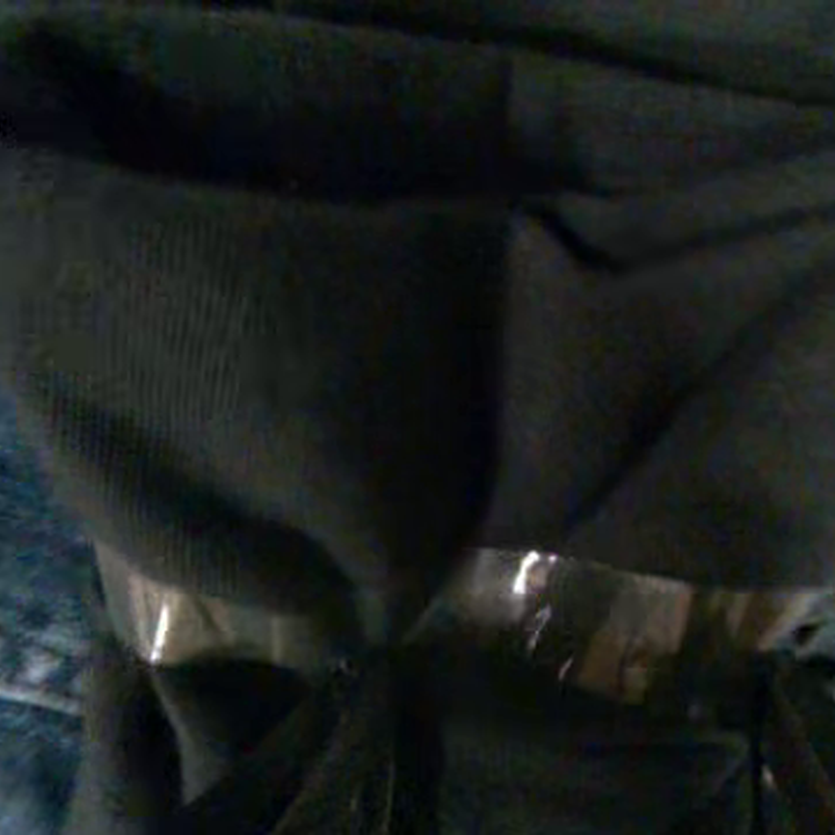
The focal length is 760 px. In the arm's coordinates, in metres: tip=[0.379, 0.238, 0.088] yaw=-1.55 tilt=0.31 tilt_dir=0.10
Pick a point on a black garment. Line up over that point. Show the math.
Black garment: pixel (652, 288)
Going straight down, the gripper lands at: (527, 691)
Error right in the picture ≈ 0.014 m
Error up in the picture ≈ 0.050 m
Picture right, in the arm's axes = (cos(yaw), sin(yaw)) = (cos(-1.55), sin(-1.55)) = (0.021, -1.000)
Picture up, in the arm's axes = (-sin(yaw), cos(yaw)) = (1.000, 0.021)
Move = error right · picture right + error up · picture up = 0.014 · (0.021, -1.000) + 0.050 · (1.000, 0.021) = (0.050, -0.013) m
New position = tip + move = (0.379, 0.238) + (0.050, -0.013) = (0.429, 0.225) m
Length of the move = √(0.050² + (-0.013)²) = 0.052 m
Lined up already (within 0.02 m)? 0.052 ≥ 0.02, so no
